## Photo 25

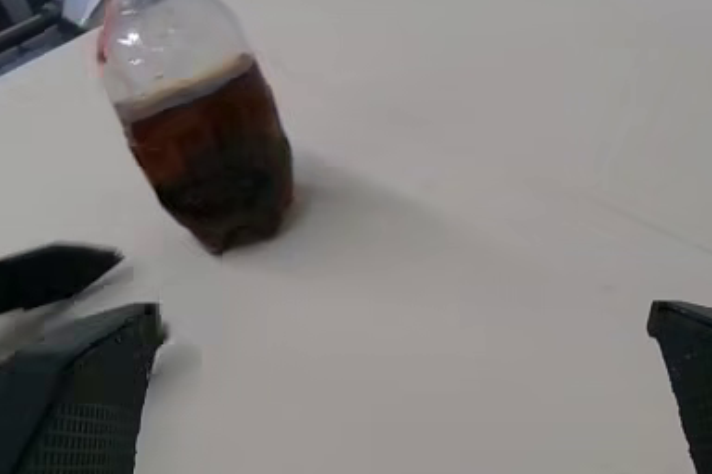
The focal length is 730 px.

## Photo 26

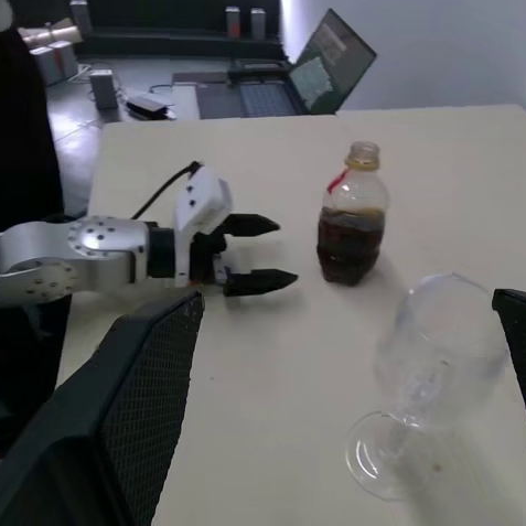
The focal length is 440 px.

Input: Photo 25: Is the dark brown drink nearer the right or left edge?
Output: left
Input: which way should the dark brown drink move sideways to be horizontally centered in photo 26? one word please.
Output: left
